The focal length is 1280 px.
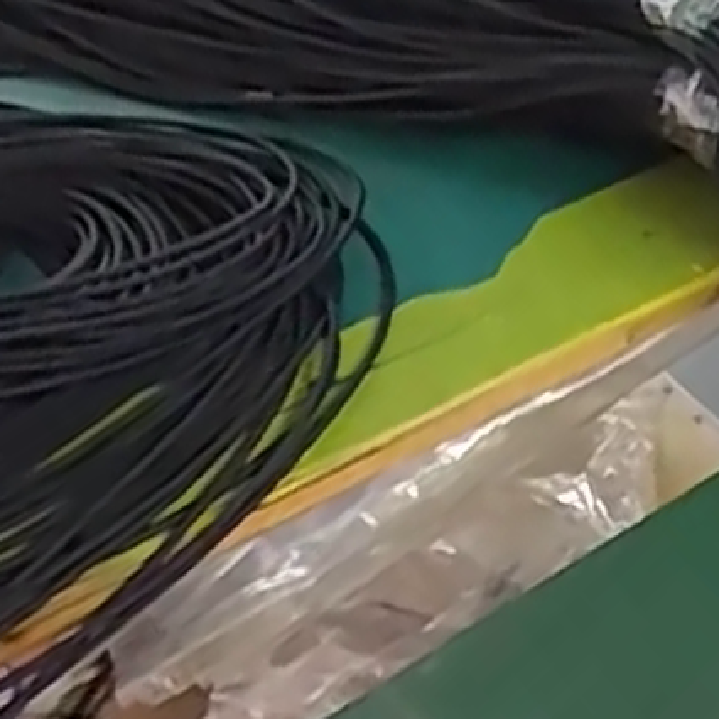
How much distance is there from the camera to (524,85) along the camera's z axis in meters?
0.61

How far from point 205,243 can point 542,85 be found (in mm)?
182

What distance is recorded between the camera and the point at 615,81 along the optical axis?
589 mm

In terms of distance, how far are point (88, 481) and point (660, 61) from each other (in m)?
0.31

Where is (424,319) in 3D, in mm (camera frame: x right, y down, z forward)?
(29, -18, 558)

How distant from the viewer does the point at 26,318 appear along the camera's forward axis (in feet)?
1.71

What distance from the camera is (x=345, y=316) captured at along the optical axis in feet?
1.84

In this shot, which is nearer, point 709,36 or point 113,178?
point 709,36

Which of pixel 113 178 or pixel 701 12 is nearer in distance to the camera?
pixel 701 12

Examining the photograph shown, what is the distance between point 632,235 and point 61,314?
0.26 meters

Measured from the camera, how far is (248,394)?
20.81 inches

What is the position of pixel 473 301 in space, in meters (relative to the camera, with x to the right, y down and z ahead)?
(0.051, -0.026, 0.568)

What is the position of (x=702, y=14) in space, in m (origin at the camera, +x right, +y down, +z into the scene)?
(0.151, -0.152, 0.545)

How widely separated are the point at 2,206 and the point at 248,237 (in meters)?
0.15

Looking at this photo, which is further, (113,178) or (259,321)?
(113,178)

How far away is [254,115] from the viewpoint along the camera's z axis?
685mm

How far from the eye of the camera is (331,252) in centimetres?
57.8

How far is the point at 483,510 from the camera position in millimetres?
845

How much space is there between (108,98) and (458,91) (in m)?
0.22

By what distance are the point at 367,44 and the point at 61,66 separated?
0.20m

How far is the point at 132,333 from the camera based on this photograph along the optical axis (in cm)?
53.4
